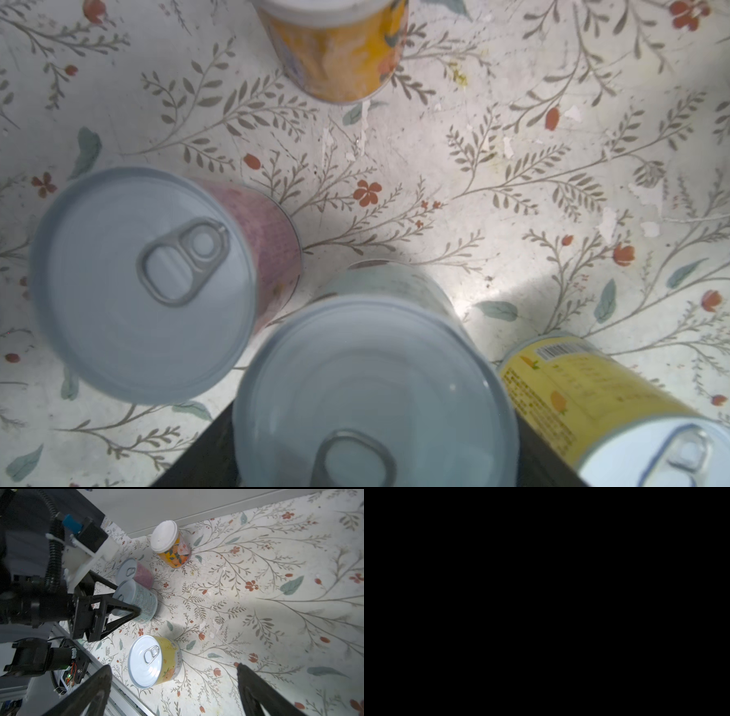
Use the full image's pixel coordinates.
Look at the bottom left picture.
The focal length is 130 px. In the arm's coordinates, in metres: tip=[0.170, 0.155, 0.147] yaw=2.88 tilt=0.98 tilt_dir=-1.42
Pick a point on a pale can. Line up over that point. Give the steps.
Pale can: at (145, 604)
Spot straight below the gripper: (218, 663)
Gap right in the image ≈ -0.115 m
Gap up in the image ≈ 0.098 m
Image right, in the arm's axes = (cos(yaw), sin(yaw)) = (cos(2.88), sin(2.88)) = (-0.966, 0.259)
Image up, in the arm's axes = (-sin(yaw), cos(yaw)) = (-0.259, -0.966)
Move = gap right × image right + gap up × image up = -0.115 × (-0.966, 0.259) + 0.098 × (-0.259, -0.966) = (0.086, -0.124) m
Goal = tip + move = (0.170, 0.155) + (0.086, -0.124) = (0.256, 0.031) m
Distance to move = √(0.086² + (-0.124)²) = 0.151 m
Lined up before the move (within 0.02 m)? 0.151 ≥ 0.02, so no
